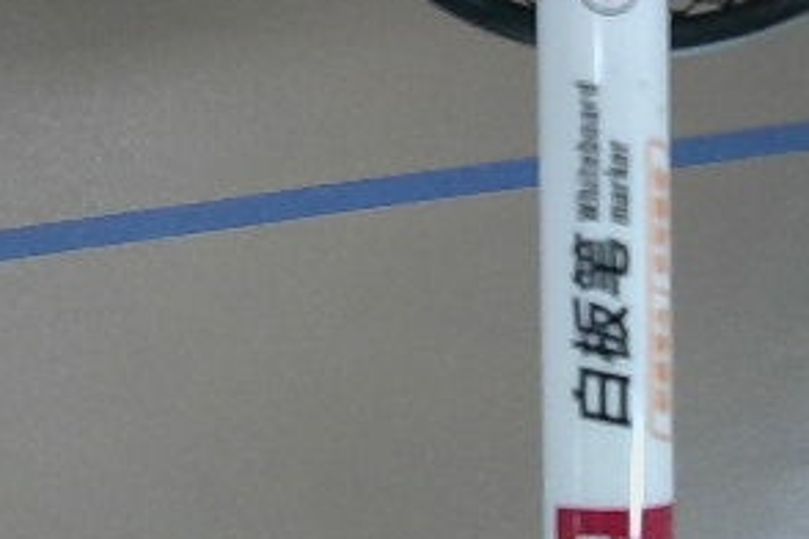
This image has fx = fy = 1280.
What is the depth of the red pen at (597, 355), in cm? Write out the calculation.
Real span ≈ 1.4 cm
Edges: (541, 356), (673, 354)
Apparent span = √((673 - 541)² + (356 - 354)²) = 132 px
Depth = focal length × real span / apparent span = 1280 × 1.4 / 132 = 13.6 cm
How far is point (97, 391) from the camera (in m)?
0.376
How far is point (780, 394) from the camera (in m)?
0.426
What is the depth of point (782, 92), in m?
0.326
